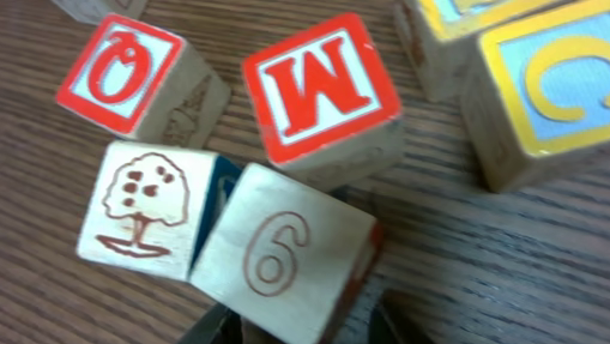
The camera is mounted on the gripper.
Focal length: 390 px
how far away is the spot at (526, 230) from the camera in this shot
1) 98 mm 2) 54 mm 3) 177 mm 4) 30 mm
1) 98 mm
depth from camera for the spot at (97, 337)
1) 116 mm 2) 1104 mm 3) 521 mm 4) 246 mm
1) 116 mm
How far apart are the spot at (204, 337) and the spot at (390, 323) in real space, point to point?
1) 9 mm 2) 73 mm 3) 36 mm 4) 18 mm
3) 36 mm
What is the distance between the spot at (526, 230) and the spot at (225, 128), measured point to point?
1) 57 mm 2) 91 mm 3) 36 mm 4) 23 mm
2) 91 mm
